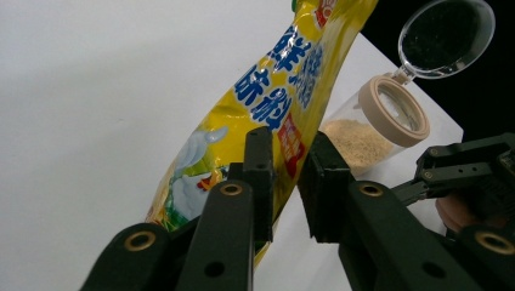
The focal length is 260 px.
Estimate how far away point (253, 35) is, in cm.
37.5
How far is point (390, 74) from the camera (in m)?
0.30
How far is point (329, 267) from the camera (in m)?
0.24
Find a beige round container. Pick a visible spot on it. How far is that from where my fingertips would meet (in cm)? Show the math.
Where the fingertips would meet: at (281, 150), depth ≈ 11.2 cm
Beige round container: at (378, 124), depth ≈ 24.7 cm
Ahead = object depth − fingertip depth = 24.7 − 11.2 = 13.5 cm
Right of the fingertips ≈ 10.3 cm
Down from the fingertips ≈ -2.2 cm
Straight-line distance = √(ahead² + right² + down²) = √(13.5² + 10.3² + (-2.2)²) = 17.1 cm
